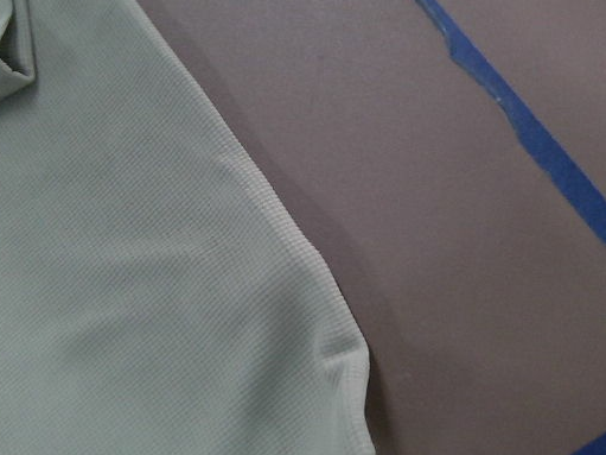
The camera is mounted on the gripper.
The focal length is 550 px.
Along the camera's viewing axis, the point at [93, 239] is 23.7 centimeters out.
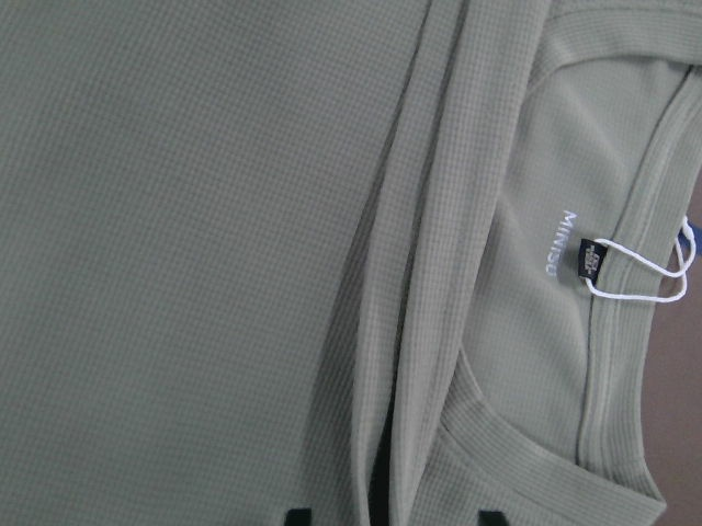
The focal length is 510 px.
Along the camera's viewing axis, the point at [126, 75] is 16.0 centimeters out.
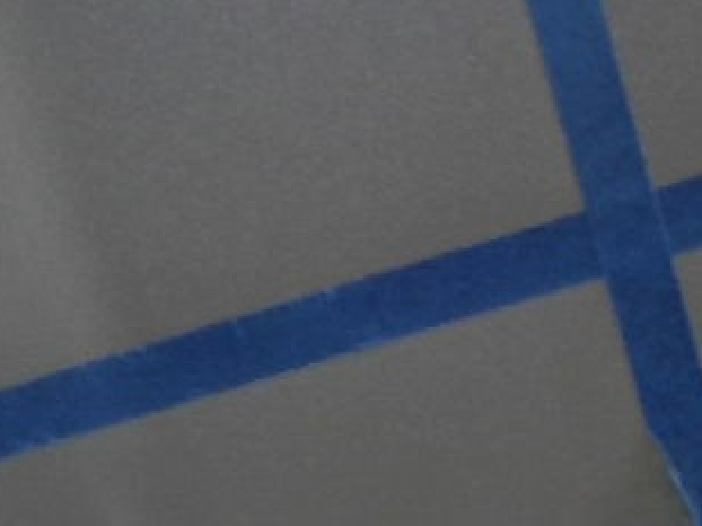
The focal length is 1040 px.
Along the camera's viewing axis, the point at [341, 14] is 15.6 centimeters out.
